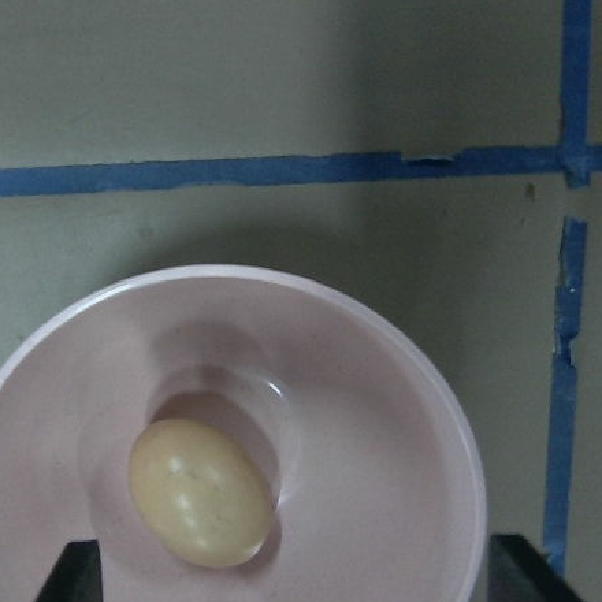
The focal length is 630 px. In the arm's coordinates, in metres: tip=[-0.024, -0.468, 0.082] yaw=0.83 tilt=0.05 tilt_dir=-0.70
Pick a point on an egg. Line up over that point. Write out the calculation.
Egg: pixel (199, 490)
Spot straight below the gripper: (273, 443)
Error right in the picture ~ -0.026 m
Error up in the picture ~ -0.005 m
Picture right, in the arm's axes = (cos(yaw), sin(yaw)) = (cos(0.83), sin(0.83)) = (0.675, 0.738)
Picture up, in the arm's axes = (-sin(yaw), cos(yaw)) = (-0.738, 0.675)
Move = error right * picture right + error up * picture up = -0.026 * (0.675, 0.738) + (-0.005) * (-0.738, 0.675) = (-0.014, -0.023) m
Goal = tip + move = (-0.024, -0.468) + (-0.014, -0.023) = (-0.038, -0.491) m
Length of the move = sqrt((-0.014)**2 + (-0.023)**2) = 0.027 m
Already lined up (within 0.02 m)? 0.027 >= 0.02, so no
